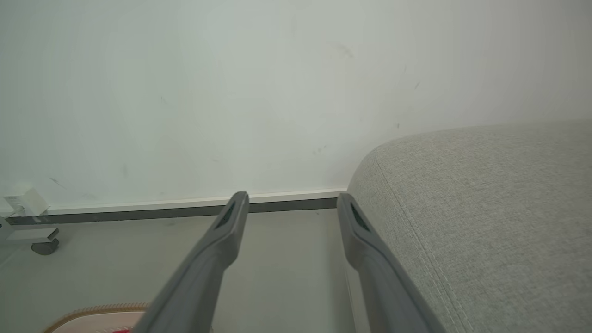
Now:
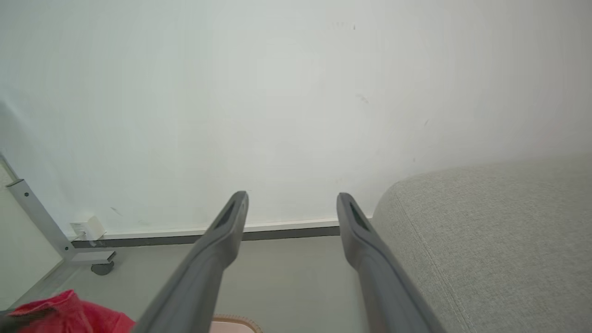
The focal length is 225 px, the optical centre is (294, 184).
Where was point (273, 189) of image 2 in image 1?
[238, 157]
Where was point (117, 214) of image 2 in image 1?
[59, 186]
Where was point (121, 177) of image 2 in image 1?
[56, 142]
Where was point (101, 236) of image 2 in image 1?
[44, 211]
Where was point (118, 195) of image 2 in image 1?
[56, 163]
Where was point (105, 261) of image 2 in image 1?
[46, 239]
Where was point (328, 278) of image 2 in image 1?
[299, 256]
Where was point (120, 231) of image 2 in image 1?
[66, 206]
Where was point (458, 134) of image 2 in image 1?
[448, 97]
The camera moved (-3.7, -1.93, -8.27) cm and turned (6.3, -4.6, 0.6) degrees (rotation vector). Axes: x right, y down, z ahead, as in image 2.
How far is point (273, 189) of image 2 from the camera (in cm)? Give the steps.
Same point in image 1: (238, 157)
Lens distortion: small
With the camera's turn undone = (238, 157) rotated by (-6.3, 4.6, -0.6) degrees = (257, 183)
Parallax in x = 257 - 273 = -16 px
Pixels from centre = 257 - 294 = -37 px
Depth = (focal length · move right - pixels from centre · move ahead) / parallax = (225 · (-3.7) - (-37) · (-8.27)) / (-16) = (-832.5 - 305.99) / (-16) = -1138.49 / (-16) = 71.2 cm
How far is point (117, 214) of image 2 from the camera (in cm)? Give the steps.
Same point in image 1: (59, 186)
Lens distortion: too large to triangulate
Depth by eye ≈ 83.3 cm
